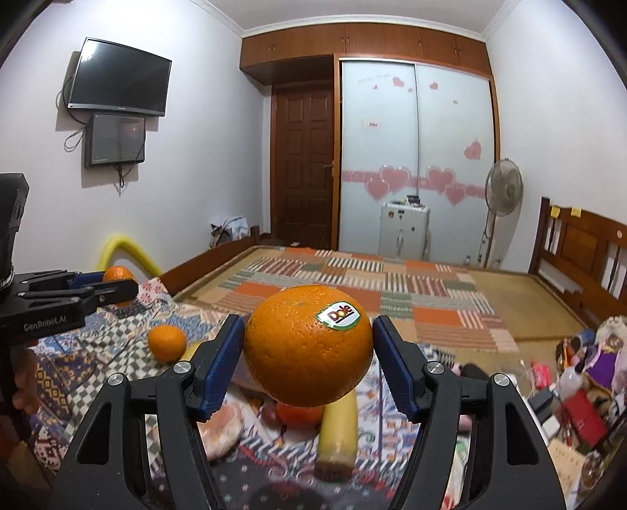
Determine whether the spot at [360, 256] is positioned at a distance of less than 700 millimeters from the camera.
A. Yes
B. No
B
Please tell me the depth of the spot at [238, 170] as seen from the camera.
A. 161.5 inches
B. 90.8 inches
B
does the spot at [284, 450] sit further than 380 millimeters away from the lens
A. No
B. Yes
A
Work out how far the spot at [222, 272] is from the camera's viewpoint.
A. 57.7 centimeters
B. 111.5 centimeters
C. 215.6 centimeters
B
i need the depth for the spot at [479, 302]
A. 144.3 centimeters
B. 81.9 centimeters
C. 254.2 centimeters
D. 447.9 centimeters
B
